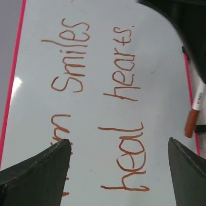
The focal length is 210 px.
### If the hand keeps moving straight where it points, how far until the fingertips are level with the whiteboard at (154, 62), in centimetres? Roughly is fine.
23 centimetres ahead.

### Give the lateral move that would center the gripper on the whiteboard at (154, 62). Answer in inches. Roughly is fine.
Around 2 inches right.

